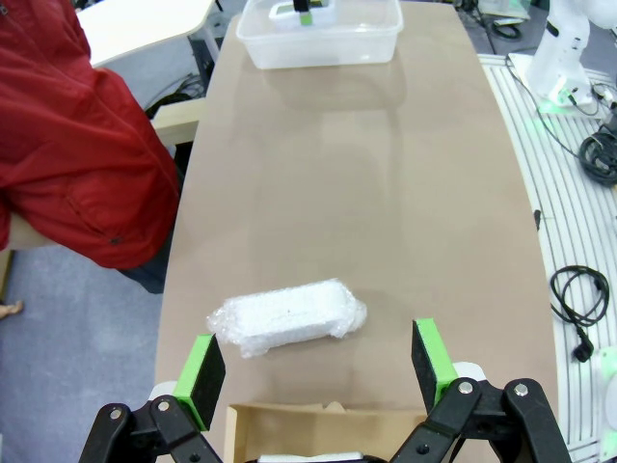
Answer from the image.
Question: quick check: pixel x=452, y=174 or pixel x=420, y=38 closer to cam?
Answer: Pixel x=452, y=174.

Question: If I'm looking through this camera, how far away is pixel x=122, y=373 (mm)?
Answer: 1381 millimeters.

Question: Is pixel x=285, y=252 less than 270 millimeters out from the lens? Return a boolean.
Answer: False

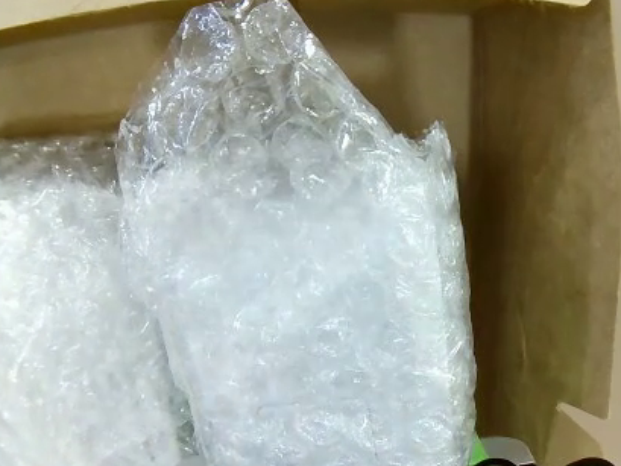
Question: quick check: pixel x=486, y=67 or pixel x=313, y=254 closer to cam?
Answer: Pixel x=313, y=254.

Question: If I'm looking through this camera, how far away is pixel x=50, y=293 (mm)?
Answer: 127 millimeters.

Question: Is pixel x=278, y=52 less than 50 millimeters out from the lens? Return a boolean.
Answer: False

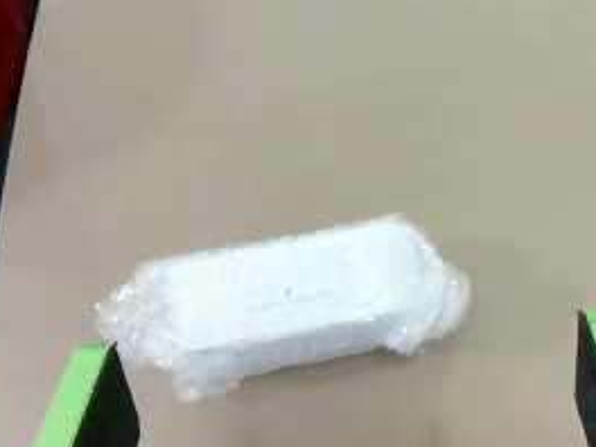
Question: If I'm looking through this camera, how far away is pixel x=454, y=68 (mm)?
Answer: 518 millimeters.

Question: Is pixel x=382, y=129 less than 310 millimeters out from the lens? Return a boolean.
Answer: False

